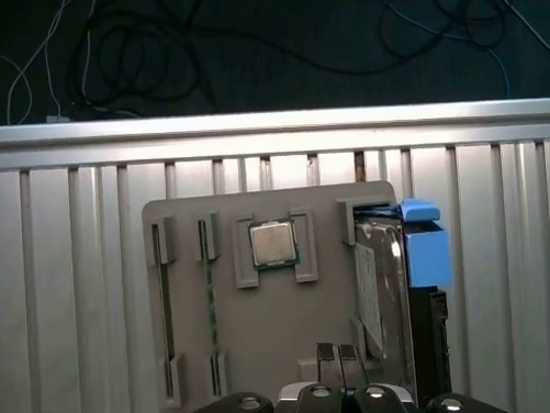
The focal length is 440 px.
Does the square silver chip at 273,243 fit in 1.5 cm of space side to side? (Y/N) N.
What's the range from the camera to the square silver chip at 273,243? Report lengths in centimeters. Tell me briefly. The camera is separated from the square silver chip at 273,243 by 34.4 cm.
